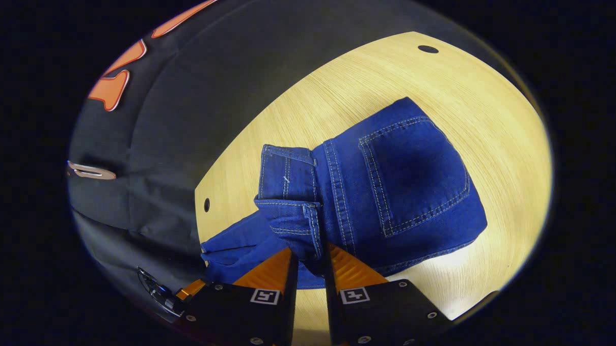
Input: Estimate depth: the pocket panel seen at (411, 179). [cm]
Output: 14.1 centimetres
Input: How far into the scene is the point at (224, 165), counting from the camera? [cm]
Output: 47.4 centimetres
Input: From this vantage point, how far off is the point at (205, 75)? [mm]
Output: 217 millimetres
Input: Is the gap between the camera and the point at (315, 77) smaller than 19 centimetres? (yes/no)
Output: No
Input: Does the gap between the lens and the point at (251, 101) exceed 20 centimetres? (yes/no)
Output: Yes
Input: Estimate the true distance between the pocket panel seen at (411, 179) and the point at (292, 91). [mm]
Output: 382 millimetres
